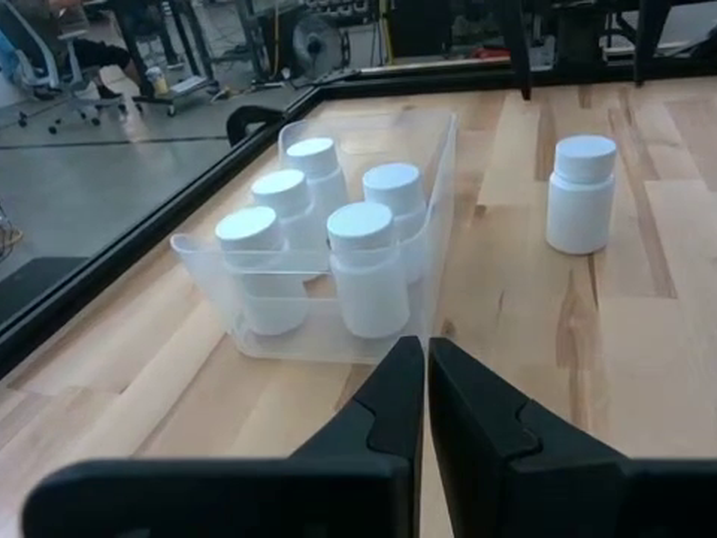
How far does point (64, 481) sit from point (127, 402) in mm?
270

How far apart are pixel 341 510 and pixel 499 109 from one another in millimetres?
600

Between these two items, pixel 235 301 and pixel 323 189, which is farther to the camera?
pixel 323 189

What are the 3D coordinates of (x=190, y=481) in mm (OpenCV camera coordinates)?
(-12, 15, 35)

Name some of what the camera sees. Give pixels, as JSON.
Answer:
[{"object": "clear basket", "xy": [420, 224]}]

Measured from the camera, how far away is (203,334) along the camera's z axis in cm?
31.6

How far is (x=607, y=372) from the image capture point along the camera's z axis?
235mm

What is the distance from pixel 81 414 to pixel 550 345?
0.262 metres

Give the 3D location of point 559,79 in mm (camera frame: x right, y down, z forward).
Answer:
(259, -243, 609)

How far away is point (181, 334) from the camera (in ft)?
1.051

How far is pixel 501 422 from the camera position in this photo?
0.066m

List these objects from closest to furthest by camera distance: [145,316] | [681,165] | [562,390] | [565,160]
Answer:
1. [562,390]
2. [565,160]
3. [145,316]
4. [681,165]

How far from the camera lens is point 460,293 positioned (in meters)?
0.306

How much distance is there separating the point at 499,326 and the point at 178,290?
23.2 cm

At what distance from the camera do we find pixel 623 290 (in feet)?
0.927

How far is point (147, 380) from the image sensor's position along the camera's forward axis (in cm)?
28.9

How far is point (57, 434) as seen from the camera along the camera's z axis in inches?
10.45

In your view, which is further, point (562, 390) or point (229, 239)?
point (229, 239)
